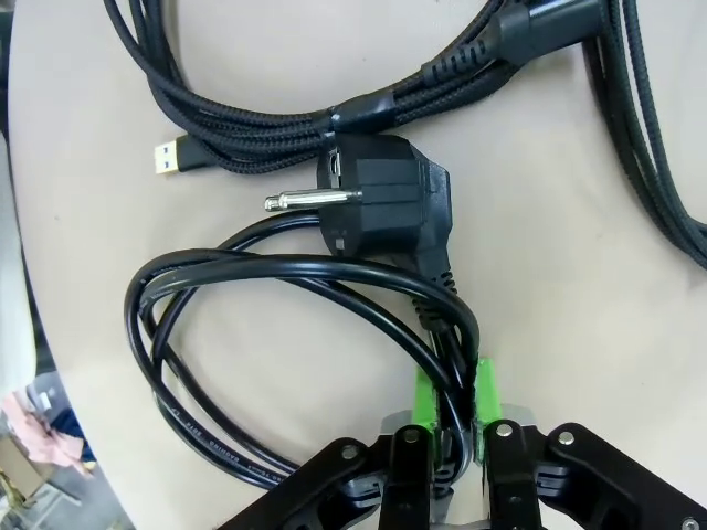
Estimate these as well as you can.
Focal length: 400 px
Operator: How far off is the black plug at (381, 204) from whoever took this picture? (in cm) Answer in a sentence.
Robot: Seen from the camera, the black plug at (381, 204) lies at a depth of 10.7 cm.
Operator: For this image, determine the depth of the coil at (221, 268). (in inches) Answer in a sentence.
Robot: From where the picture was taken, the coil at (221, 268) is about 4.9 in away.
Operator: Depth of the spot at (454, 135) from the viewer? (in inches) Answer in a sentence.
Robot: Along the camera's viewing axis, the spot at (454, 135) is 5.0 in out.
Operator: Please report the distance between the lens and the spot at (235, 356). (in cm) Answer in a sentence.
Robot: Seen from the camera, the spot at (235, 356) lies at a depth of 17.7 cm.
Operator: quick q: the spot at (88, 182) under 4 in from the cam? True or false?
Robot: false
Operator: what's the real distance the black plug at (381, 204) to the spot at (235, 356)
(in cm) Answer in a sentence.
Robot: From the black plug at (381, 204) to the spot at (235, 356) it is 11.0 cm.
